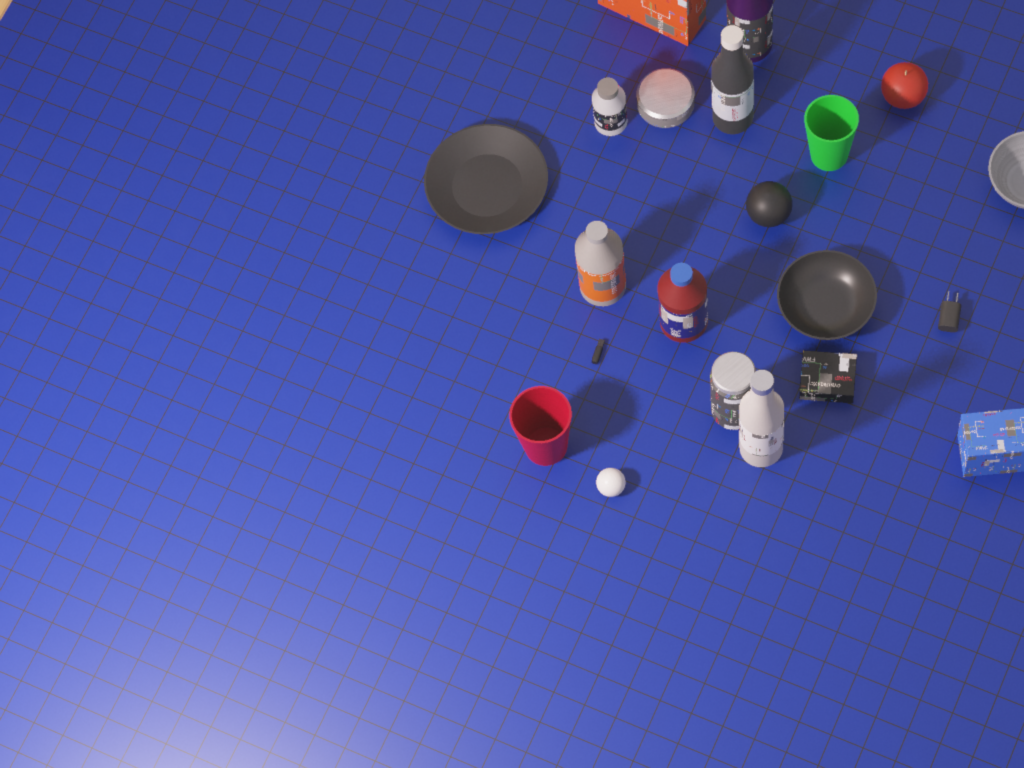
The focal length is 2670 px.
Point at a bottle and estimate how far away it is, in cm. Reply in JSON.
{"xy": [600, 264], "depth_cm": 370.6}
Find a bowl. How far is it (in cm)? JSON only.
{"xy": [826, 295], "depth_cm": 379.4}
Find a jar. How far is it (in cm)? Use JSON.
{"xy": [729, 387], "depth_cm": 360.7}
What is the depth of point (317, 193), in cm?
393.1
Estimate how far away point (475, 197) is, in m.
3.90
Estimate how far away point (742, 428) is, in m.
3.62
